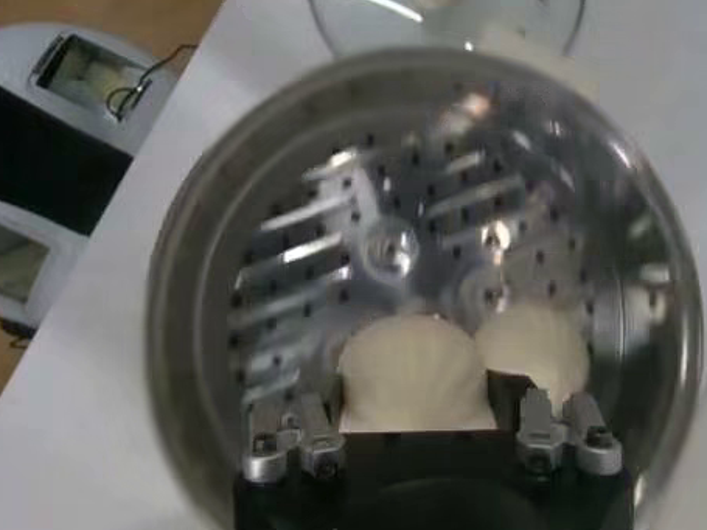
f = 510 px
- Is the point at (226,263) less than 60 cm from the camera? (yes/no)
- Yes.
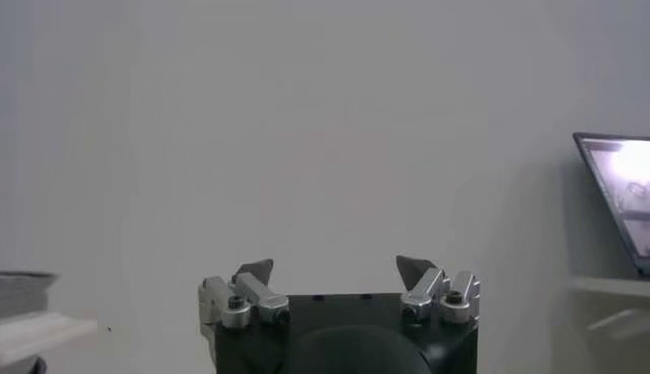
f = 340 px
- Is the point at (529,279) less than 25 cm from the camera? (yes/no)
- No.
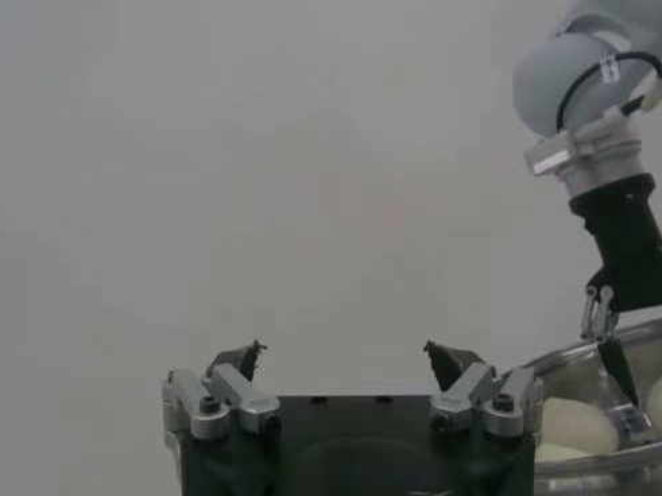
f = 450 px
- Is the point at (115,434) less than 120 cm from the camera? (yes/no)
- Yes.
